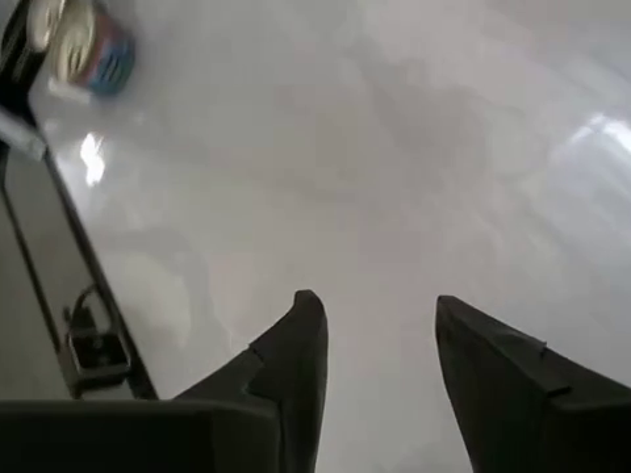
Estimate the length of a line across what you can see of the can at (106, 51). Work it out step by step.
Actual span ~ 8.1 cm
Edges: (60, 34), (133, 62)
Apparent span = sqrt((133 - 60)**2 + (62 - 34)**2) = 78 px
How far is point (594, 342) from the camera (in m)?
0.20
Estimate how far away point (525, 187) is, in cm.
22.2
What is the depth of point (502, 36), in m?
0.23
